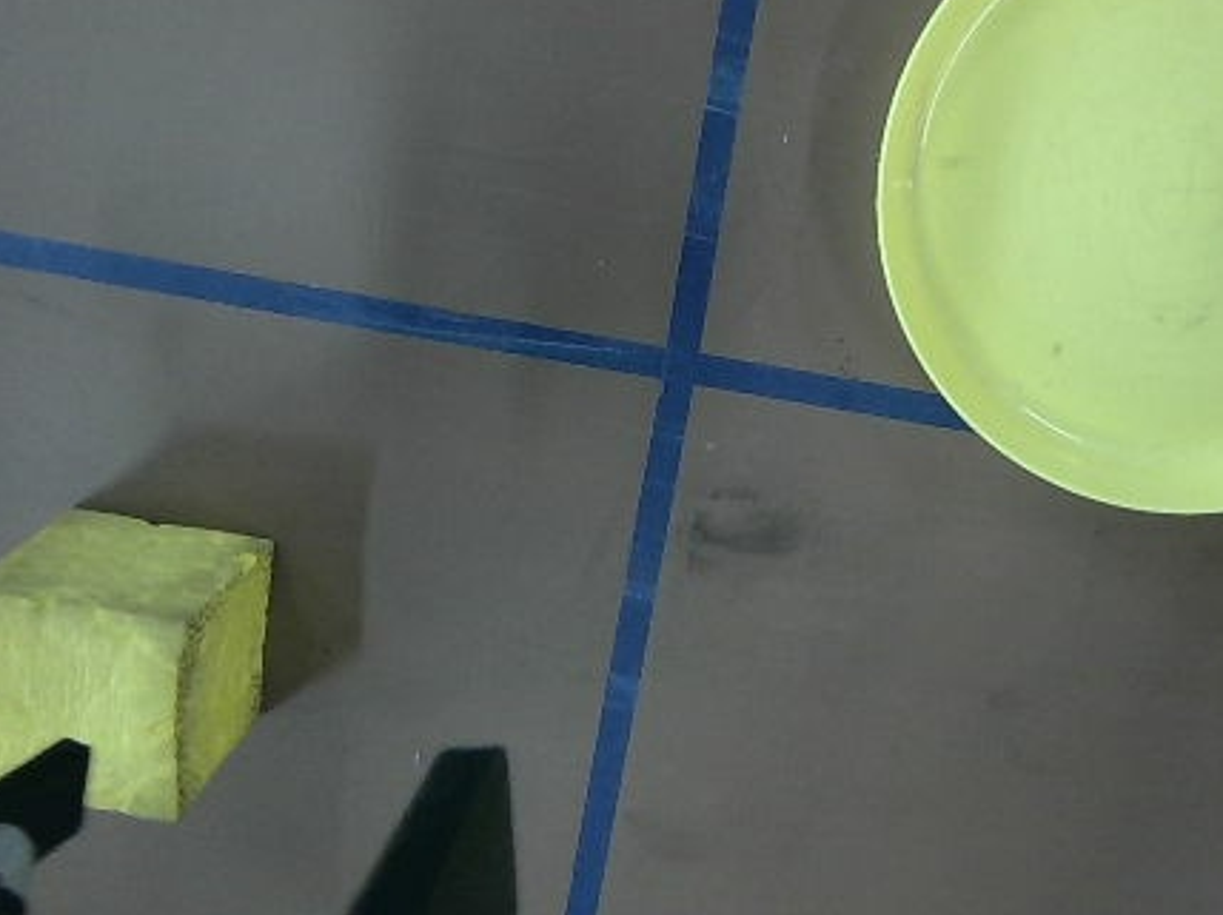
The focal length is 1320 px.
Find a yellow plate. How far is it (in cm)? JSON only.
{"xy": [1213, 149], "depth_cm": 37.9}
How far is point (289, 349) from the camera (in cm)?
39.0
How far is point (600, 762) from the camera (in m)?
0.417
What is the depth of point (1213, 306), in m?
0.388
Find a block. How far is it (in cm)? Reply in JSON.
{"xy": [118, 634], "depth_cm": 34.3}
